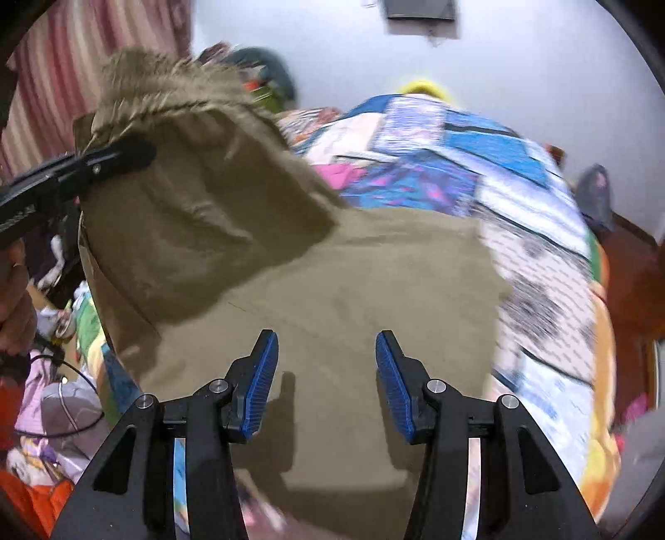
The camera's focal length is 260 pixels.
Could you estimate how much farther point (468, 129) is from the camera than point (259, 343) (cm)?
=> 42.0 centimetres more distance.
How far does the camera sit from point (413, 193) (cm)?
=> About 35.0 centimetres from the camera.
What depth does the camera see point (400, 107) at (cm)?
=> Its depth is about 62.6 centimetres.
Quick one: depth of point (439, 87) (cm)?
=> Its depth is about 109.2 centimetres.
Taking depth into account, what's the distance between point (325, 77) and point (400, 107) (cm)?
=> Roughly 111.3 centimetres in a straight line.
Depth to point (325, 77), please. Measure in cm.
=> It's 134.4 centimetres away.
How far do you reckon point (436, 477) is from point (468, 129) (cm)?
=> They're about 74.1 centimetres apart.
